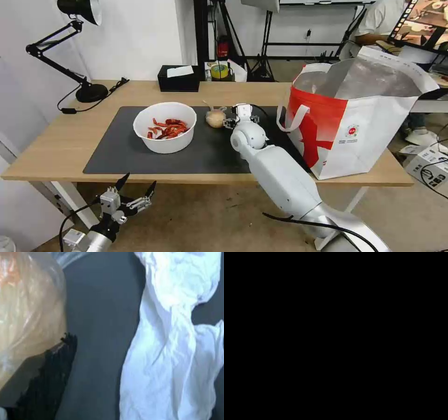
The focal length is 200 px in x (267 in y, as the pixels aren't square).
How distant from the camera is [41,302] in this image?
117 millimetres

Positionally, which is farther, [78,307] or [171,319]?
[78,307]

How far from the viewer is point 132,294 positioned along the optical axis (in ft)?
0.578

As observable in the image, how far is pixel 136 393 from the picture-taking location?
125 mm

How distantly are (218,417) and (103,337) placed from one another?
92mm

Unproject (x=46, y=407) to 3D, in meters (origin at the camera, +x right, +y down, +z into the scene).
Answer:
(-0.029, 0.025, 0.096)

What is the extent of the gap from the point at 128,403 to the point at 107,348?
0.040 meters

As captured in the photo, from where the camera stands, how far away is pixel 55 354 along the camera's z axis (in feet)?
0.361

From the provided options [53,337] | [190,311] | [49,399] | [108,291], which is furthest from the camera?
[108,291]

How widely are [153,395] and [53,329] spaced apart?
0.067 m

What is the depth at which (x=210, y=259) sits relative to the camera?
182 mm

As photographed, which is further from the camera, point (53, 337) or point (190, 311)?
point (190, 311)

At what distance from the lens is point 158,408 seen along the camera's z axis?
12.0cm

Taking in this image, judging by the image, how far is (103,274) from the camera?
189 millimetres

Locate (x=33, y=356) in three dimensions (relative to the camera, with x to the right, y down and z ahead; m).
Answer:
(-0.039, 0.008, 0.107)

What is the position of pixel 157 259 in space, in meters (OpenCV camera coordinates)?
(0.038, -0.047, 0.162)

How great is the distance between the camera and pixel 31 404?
86 millimetres

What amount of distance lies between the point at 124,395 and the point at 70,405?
3.4cm

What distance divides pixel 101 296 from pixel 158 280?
0.164 feet

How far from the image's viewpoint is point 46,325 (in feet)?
0.389

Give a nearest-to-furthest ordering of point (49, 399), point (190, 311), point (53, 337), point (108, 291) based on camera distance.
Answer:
1. point (49, 399)
2. point (53, 337)
3. point (190, 311)
4. point (108, 291)

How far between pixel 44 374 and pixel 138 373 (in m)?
0.061

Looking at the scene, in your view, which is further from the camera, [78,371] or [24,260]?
[78,371]
